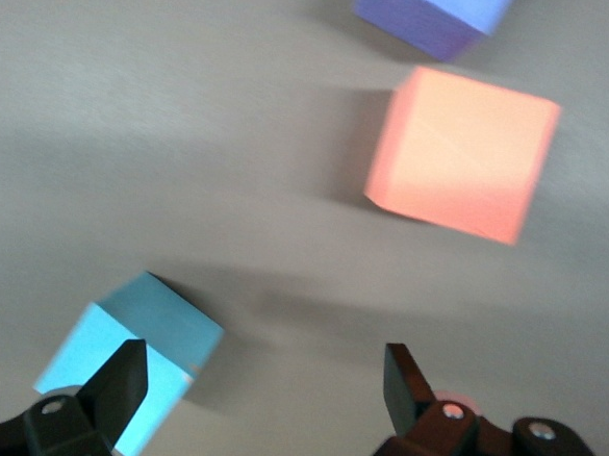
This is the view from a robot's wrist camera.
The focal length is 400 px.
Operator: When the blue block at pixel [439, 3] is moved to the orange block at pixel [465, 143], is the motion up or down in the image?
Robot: Down.
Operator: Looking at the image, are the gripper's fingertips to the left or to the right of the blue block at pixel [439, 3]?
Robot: Left.
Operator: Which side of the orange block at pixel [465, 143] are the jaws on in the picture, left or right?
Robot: Left.
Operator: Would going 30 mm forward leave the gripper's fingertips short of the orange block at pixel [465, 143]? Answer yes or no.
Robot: No.
